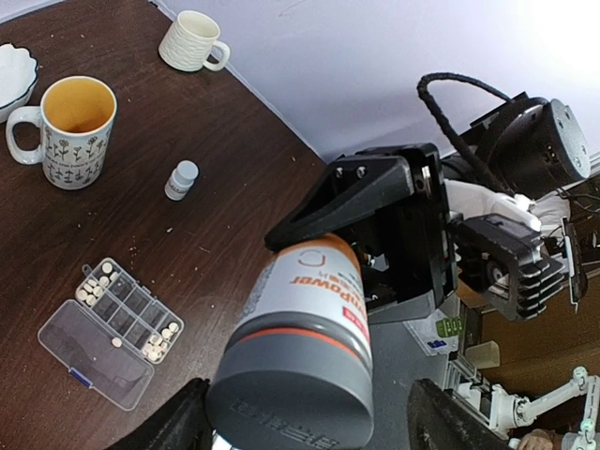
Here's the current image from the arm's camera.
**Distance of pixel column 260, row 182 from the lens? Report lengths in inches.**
The depth is 21.4 inches.

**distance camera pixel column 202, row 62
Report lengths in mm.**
528 millimeters from the camera.

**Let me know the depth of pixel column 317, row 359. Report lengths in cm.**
Somewhere near 7.8 centimeters.

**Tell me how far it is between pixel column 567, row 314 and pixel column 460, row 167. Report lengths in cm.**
approx 283.0 centimeters

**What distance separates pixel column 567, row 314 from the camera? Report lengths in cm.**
I'd estimate 198.8 centimeters.

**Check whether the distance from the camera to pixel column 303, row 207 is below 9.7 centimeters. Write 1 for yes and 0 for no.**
0

